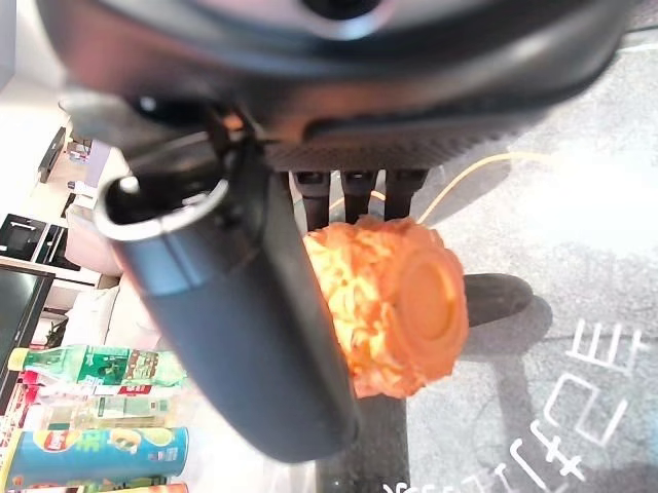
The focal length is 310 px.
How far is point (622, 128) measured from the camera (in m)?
0.158

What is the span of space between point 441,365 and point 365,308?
0.040 metres

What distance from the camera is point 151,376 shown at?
1.522ft

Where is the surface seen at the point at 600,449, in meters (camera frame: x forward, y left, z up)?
(0.137, -0.123, -0.087)

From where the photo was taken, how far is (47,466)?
12.32 inches

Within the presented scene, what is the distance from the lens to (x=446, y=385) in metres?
0.205

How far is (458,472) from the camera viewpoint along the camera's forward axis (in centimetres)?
18.8

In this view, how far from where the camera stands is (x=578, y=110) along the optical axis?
0.177 m

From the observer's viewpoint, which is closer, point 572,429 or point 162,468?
point 572,429

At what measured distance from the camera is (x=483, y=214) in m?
0.210

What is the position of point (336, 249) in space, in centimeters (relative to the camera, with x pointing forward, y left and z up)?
(12.0, -0.4, 0.3)

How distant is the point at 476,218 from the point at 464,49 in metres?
0.190

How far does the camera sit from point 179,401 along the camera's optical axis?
481mm

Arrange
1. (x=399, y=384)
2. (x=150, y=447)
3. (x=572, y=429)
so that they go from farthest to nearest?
(x=150, y=447)
(x=572, y=429)
(x=399, y=384)

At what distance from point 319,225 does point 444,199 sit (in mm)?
141

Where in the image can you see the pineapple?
(396, 309)

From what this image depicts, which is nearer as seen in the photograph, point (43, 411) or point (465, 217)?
point (465, 217)

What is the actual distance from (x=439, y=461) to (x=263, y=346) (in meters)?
0.195
